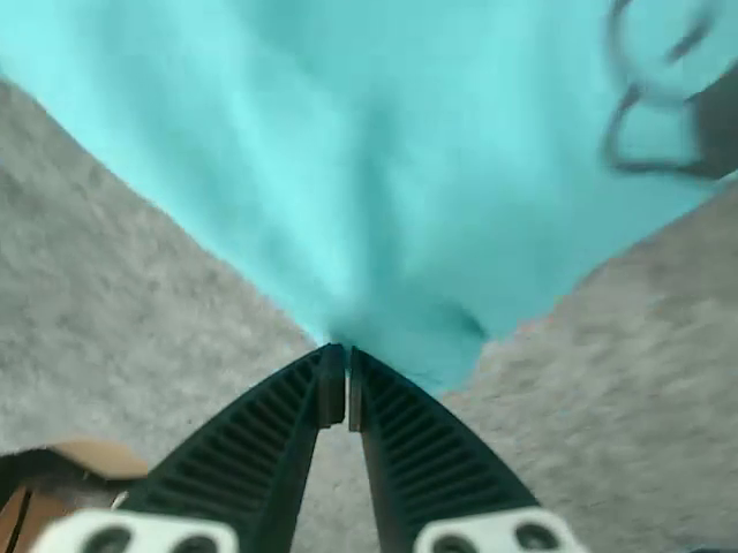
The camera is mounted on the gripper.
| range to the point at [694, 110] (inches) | 4.8 |
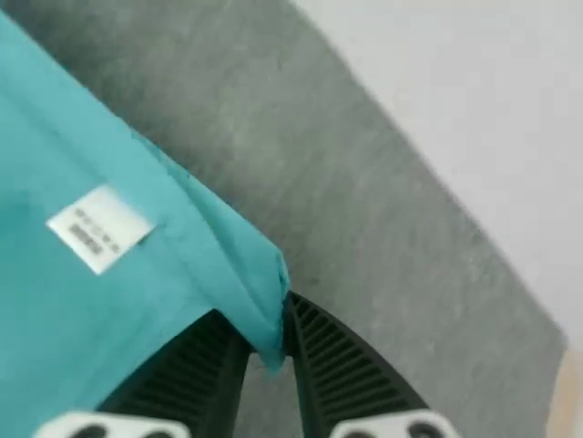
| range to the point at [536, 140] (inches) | 11.9 |
